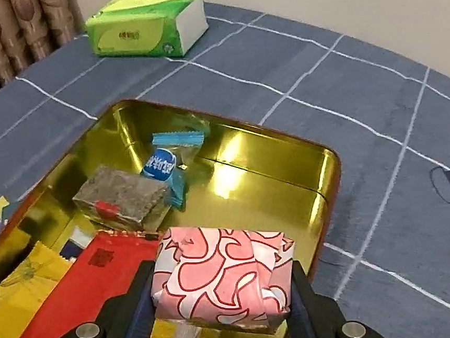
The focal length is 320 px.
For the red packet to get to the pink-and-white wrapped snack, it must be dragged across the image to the right.
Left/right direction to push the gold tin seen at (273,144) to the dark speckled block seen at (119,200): left.
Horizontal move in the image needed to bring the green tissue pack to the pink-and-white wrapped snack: right.
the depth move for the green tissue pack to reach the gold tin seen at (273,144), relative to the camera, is closer
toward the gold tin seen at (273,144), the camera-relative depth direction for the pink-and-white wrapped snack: farther
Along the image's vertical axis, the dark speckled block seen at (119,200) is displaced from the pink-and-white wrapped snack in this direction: up.
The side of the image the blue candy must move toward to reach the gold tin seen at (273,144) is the right.
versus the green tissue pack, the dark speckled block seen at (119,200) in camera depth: closer
